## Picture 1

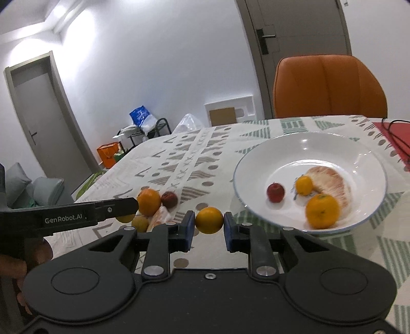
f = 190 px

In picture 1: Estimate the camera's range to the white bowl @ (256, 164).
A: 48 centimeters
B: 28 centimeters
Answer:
B
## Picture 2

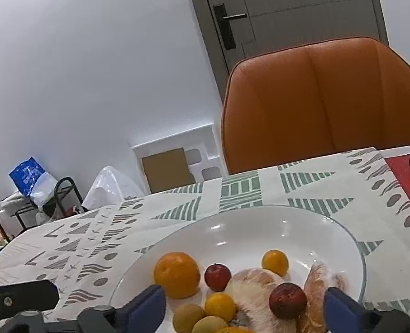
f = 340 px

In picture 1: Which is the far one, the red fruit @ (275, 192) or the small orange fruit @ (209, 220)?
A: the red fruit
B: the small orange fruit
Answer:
A
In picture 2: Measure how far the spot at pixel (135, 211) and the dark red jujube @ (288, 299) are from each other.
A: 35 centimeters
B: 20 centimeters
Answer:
A
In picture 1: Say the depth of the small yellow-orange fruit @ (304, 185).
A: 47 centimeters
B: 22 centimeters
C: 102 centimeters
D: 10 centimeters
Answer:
B
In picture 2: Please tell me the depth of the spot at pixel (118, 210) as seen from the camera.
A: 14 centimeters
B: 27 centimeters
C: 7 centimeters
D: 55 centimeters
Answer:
D
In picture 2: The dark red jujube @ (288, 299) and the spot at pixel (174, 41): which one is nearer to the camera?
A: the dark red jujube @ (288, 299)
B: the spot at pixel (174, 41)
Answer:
A
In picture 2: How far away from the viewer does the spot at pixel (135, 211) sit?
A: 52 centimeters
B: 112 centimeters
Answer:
A
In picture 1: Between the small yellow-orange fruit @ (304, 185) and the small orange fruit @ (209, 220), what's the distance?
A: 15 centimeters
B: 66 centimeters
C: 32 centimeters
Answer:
A
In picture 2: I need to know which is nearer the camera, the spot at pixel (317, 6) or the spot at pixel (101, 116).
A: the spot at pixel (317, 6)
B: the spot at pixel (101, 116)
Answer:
A
